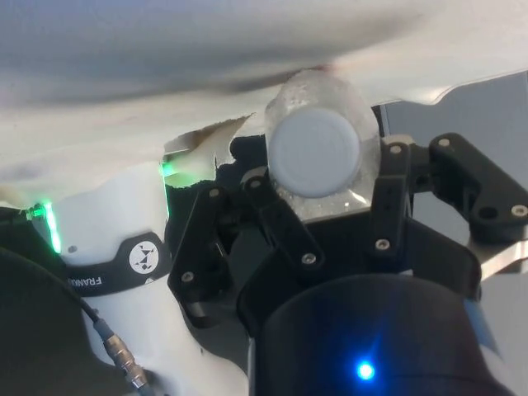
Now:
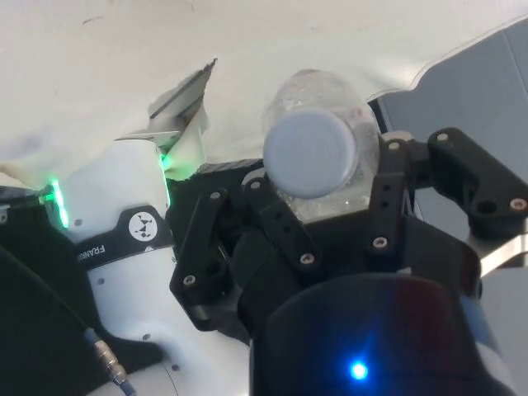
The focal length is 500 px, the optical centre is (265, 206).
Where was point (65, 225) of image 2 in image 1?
[57, 250]
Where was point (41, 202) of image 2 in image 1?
[29, 218]
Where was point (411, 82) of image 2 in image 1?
[433, 99]
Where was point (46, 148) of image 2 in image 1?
[42, 178]
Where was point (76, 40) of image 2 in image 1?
[109, 127]
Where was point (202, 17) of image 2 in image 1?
[258, 101]
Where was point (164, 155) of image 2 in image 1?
[165, 162]
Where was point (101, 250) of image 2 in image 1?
[98, 282]
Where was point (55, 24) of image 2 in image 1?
[91, 124]
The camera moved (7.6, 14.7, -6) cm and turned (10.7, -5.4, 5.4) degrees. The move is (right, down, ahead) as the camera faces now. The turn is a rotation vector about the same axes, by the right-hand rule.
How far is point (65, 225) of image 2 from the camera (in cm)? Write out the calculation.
Match in image 1: (57, 250)
Lens distortion: small
Without the rotation = (57, 250) rotated by (-10.7, 5.4, -5.4) degrees = (113, 361)
Disparity in y = 361 - 225 = 136 px
Pixels from centre = 361 - 206 = 155 px
Depth = (focal length * move down - pixels from centre * move ahead) / disparity = (500 * 14.7 - 155 * (-6)) / 136 = (7350 - (-930)) / 136 = 8280 / 136 = 60.9 cm
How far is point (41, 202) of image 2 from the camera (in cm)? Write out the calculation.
Match in image 1: (29, 218)
Lens distortion: small
Without the rotation = (29, 218) rotated by (-10.7, 5.4, -5.4) degrees = (86, 331)
Disparity in y = 331 - 202 = 129 px
Pixels from centre = 331 - 206 = 125 px
Depth = (focal length * move down - pixels from centre * move ahead) / disparity = (500 * 14.7 - 125 * (-6)) / 129 = (7350 - (-750)) / 129 = 8100 / 129 = 62.8 cm
